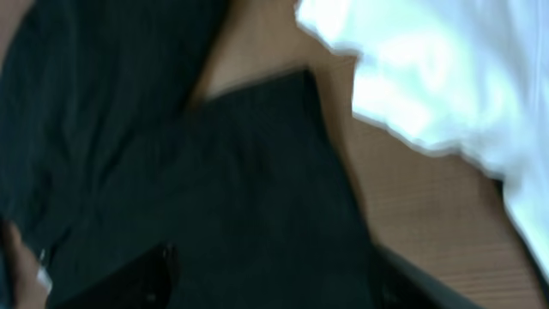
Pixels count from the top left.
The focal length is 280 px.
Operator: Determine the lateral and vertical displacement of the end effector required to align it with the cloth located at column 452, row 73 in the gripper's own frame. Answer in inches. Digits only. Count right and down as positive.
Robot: 4.2, -1.8
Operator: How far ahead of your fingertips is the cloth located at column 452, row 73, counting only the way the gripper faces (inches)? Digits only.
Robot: 3.8
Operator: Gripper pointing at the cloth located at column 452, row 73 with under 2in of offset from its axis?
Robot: no
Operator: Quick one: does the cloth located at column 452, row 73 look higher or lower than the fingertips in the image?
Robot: higher
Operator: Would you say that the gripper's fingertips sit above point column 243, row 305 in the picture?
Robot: yes
